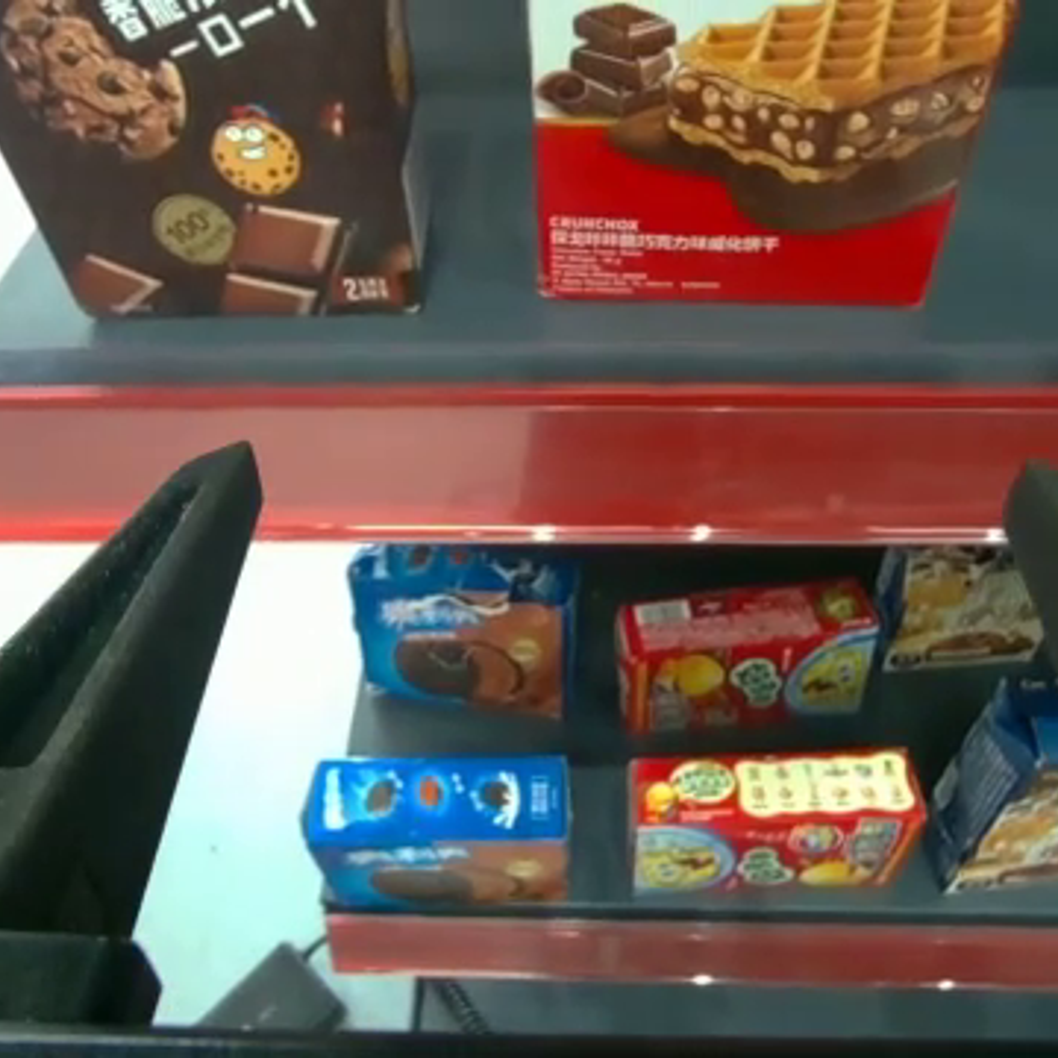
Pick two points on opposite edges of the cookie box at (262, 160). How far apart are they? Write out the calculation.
True size ≈ 8.4 cm
Edges: (7, 160), (404, 160)
Size in the image = 404 - 7 = 397 px
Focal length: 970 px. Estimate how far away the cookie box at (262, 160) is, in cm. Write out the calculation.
Distance from the camera = focal length · true size / size in the image = 970 · 8.4 / 397 = 20.5 cm
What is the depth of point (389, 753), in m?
0.576
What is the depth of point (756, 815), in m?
0.470
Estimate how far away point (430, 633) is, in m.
0.565
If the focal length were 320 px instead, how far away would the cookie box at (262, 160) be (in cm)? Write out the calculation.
Distance from the camera = focal length · true size / size in the image = 320 · 8.4 / 397 = 6.8 cm
